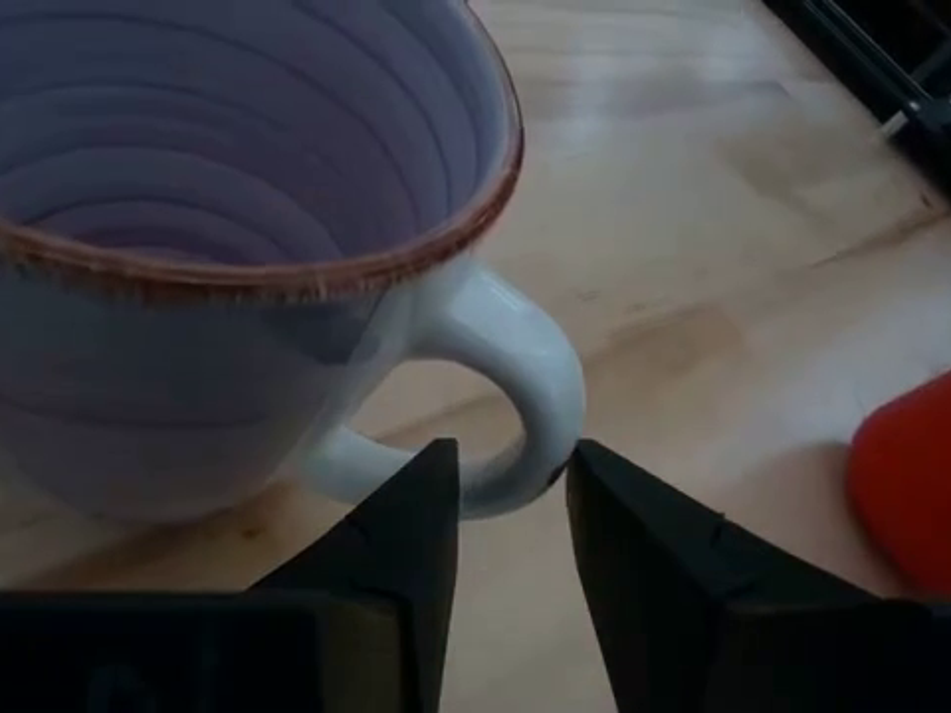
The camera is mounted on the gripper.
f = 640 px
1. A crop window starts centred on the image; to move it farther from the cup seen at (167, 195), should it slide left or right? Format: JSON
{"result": "right"}
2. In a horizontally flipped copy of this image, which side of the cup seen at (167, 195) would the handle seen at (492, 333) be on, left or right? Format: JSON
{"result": "left"}
